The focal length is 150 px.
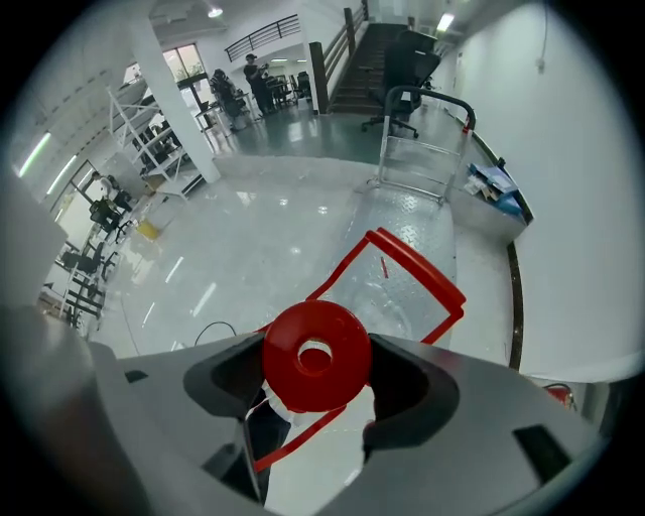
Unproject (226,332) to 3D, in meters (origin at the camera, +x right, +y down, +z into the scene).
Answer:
(-0.590, 0.447, 0.802)

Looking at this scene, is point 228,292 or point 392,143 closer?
point 392,143

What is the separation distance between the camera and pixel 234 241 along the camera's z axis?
3.787ft

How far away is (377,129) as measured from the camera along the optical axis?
1416 mm

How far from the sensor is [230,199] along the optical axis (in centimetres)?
148.0

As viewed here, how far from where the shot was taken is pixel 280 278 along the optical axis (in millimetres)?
945

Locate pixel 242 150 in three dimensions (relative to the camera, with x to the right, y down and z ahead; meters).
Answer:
(-1.001, -1.375, 1.557)

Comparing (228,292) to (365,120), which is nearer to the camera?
(228,292)

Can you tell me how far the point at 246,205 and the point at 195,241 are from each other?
24.67 inches

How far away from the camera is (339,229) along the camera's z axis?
3.541 feet

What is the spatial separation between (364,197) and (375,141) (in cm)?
78.0

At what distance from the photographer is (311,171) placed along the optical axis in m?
1.268

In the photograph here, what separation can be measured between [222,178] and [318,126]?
1518 millimetres

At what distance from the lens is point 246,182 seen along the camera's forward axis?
5.246ft

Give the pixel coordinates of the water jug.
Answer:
[314, 343]

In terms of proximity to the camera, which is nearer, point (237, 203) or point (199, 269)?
point (199, 269)

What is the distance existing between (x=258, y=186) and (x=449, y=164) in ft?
5.561

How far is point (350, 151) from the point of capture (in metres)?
1.142
